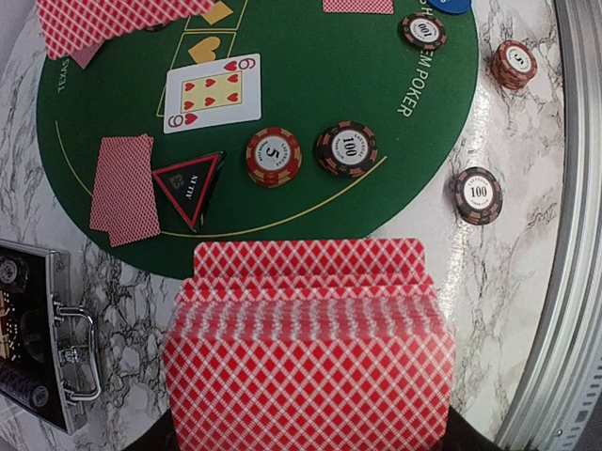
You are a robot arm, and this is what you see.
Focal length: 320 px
Tell me the distance from the viewpoint to pixel (170, 56). In centimeters, please.
24.7 cm
If I'm looking through this camera, how far away is pixel (305, 71), in centimeters?
23.7 cm
Given 54 cm, is pixel (409, 222) nearer the camera than that?
yes
